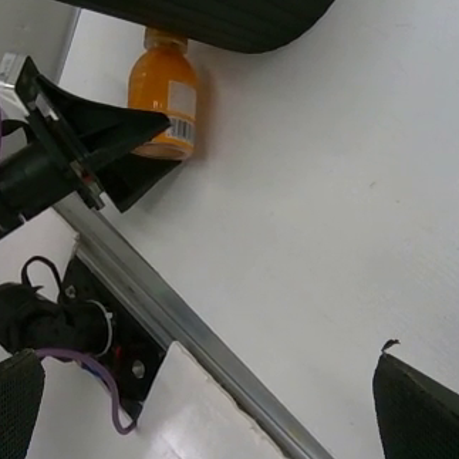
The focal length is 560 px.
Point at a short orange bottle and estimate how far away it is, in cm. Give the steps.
Location: (162, 80)
Edge pixels: (128, 93), (196, 95)
Size in pixels = √((196 - 128)² + (95 - 93)²) = 68 px
Real size ≈ 6.0 cm
Distance from the camera = focal length · real size / size in pixels = 560 · 6.0 / 68 = 49.4 cm
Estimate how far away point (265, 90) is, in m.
0.492
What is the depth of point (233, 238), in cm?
52.7
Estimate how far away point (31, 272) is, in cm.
76.8
